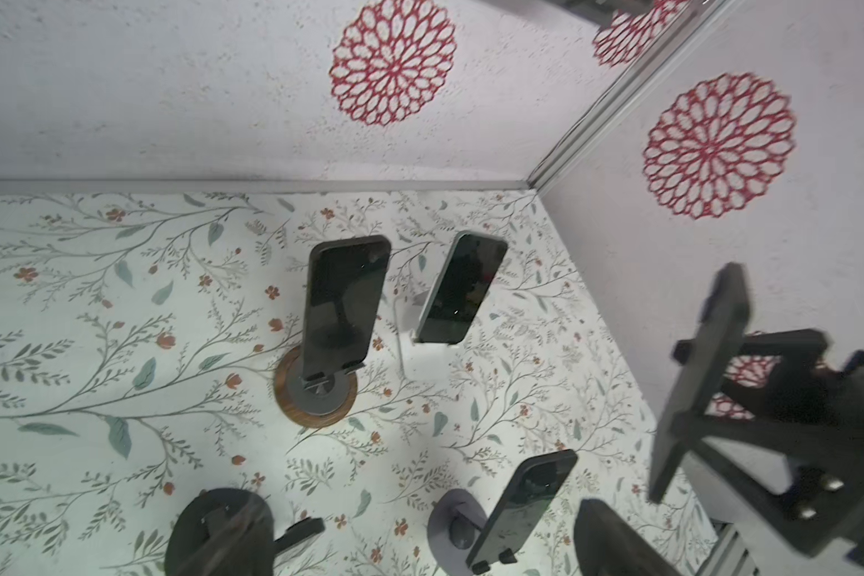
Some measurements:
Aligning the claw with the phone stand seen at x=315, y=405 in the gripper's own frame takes 0.123 meters to the left and 0.186 meters down.
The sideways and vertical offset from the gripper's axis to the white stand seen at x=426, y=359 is 0.001 meters to the left and 0.199 meters down.
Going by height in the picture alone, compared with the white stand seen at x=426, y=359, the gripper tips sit lower.
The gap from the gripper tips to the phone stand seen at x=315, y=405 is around 0.346 meters.
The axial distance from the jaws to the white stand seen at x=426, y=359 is 0.366 meters.
